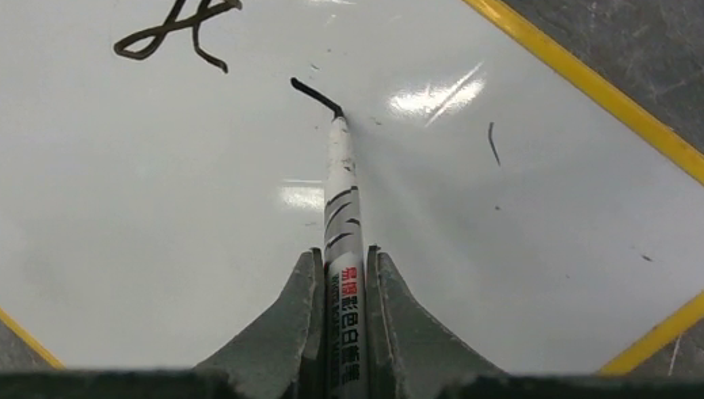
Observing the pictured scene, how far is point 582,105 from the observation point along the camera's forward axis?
0.166 metres

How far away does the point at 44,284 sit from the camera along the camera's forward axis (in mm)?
293

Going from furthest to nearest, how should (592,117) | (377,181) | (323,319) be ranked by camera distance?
1. (377,181)
2. (592,117)
3. (323,319)

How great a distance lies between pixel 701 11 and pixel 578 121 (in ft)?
0.931

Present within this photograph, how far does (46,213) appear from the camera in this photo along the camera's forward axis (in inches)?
10.79

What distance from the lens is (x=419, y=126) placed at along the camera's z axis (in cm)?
18.7

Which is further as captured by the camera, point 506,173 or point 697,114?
point 697,114

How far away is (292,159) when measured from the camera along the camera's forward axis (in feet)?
0.683

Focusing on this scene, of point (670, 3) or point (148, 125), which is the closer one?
point (148, 125)

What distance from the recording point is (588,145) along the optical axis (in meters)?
0.168

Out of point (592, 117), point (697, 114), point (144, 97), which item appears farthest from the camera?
point (697, 114)

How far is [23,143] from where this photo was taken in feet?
0.864

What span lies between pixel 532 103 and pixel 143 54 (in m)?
0.143

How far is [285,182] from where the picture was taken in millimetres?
213

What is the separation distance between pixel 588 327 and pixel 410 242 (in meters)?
0.062

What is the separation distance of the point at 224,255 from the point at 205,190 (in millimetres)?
28

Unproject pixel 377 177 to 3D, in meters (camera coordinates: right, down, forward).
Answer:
(0.009, -0.008, 0.198)

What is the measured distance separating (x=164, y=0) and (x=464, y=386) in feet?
0.677

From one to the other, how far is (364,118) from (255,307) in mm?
96

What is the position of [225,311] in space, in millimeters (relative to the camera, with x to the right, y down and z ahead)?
(-53, 47, 249)

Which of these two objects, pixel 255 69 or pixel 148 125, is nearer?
pixel 255 69

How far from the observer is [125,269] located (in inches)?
10.51

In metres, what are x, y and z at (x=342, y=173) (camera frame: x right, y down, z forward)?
(-0.003, -0.007, 0.161)
